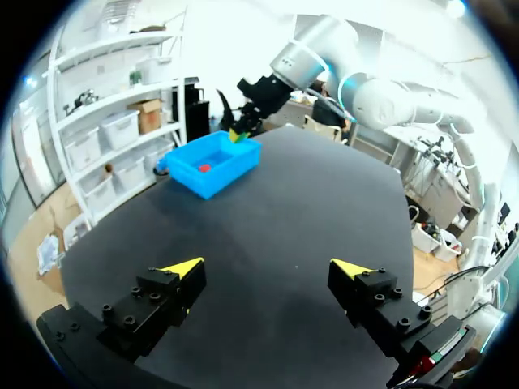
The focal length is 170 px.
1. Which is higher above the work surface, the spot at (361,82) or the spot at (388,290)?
spot at (361,82)
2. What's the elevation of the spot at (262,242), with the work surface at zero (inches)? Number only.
0.0
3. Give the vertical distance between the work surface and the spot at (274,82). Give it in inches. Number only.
10.1
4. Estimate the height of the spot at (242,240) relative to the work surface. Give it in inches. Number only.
0.0
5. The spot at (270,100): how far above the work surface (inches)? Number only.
8.5
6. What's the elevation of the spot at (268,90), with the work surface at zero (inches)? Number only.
9.3
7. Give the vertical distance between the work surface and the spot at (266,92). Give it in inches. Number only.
9.1
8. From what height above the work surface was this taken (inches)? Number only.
10.3
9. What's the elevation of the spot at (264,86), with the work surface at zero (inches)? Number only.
9.6
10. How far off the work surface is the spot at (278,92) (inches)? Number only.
9.3
